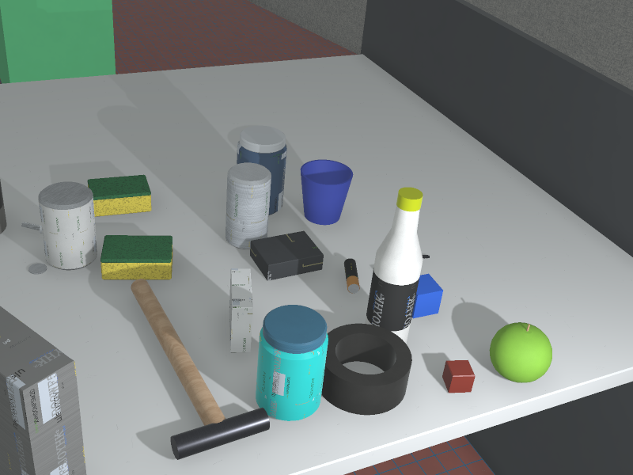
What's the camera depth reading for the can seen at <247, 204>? 117.9cm
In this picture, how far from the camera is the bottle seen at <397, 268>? 97.5cm
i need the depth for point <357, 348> 102.1cm
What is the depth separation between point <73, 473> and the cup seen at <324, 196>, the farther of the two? 48.5cm
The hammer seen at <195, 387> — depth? 93.3cm
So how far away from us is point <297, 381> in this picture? 89.3cm
